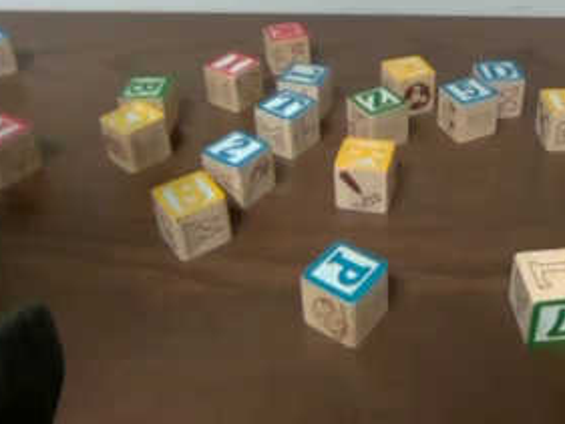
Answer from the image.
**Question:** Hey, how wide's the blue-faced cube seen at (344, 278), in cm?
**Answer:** 4.2 centimetres

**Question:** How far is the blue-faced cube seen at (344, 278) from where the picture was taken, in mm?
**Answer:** Close to 293 millimetres.

